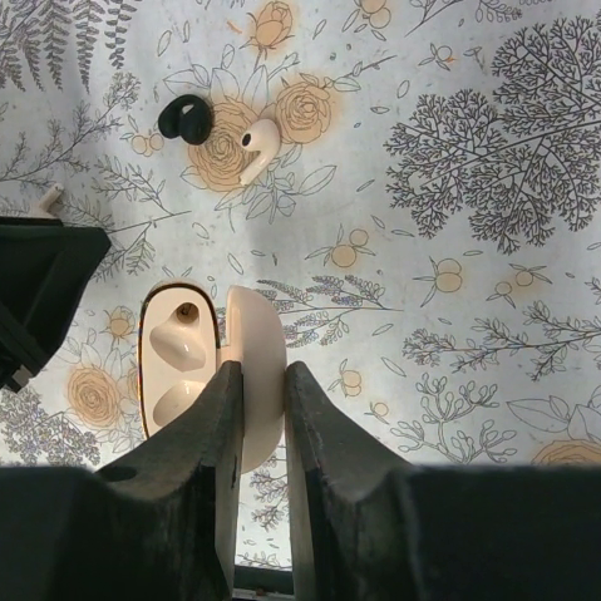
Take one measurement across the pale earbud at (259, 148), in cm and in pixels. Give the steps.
Real size ≈ 2.4 cm
Opposite edges: (259, 174), (261, 120)
Size in the image = √((261 − 259)² + (174 − 120)²) = 54 px
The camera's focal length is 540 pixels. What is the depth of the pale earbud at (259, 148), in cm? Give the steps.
Depth = focal length × real size / size in the image = 540 × 2.4 / 54 = 24.0 cm
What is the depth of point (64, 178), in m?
0.300
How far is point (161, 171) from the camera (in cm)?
27.6
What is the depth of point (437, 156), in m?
0.227
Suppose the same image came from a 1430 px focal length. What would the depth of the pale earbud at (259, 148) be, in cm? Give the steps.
Depth = focal length × real size / size in the image = 1430 × 2.4 / 54 = 63.6 cm
